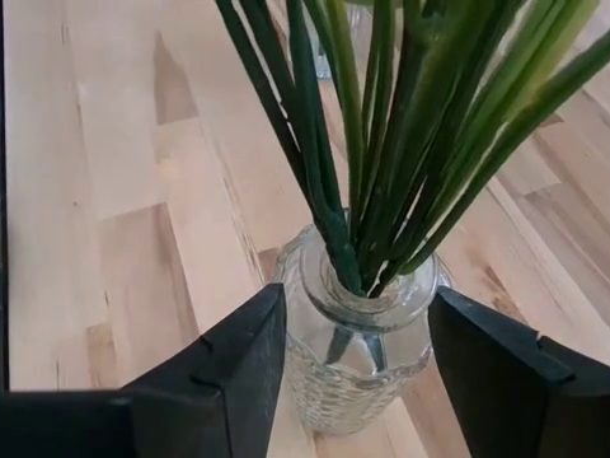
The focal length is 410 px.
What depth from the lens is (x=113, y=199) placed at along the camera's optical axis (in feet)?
0.90

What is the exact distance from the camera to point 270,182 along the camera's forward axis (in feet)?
0.92

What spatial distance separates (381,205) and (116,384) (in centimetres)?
18.9

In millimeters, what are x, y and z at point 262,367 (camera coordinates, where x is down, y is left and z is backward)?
(26, 8, -79)

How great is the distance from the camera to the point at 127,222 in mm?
264

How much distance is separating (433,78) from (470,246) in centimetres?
21.2

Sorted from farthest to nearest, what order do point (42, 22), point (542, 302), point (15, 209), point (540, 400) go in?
point (42, 22)
point (15, 209)
point (542, 302)
point (540, 400)

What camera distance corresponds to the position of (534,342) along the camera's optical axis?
69 millimetres

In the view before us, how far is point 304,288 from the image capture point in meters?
0.11

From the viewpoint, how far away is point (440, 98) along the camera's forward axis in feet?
0.23

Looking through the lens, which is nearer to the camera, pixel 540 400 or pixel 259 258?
pixel 540 400

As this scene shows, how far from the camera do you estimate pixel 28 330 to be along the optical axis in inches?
8.96

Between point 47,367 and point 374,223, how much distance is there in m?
0.21

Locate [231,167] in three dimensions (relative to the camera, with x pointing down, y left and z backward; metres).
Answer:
(-0.043, 0.050, -0.288)

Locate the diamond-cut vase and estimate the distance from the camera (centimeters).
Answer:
[350,337], 11.0 centimeters

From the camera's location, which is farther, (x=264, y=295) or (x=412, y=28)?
(x=264, y=295)

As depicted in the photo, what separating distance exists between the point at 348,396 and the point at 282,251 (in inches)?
5.25

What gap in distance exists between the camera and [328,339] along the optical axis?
11.2cm
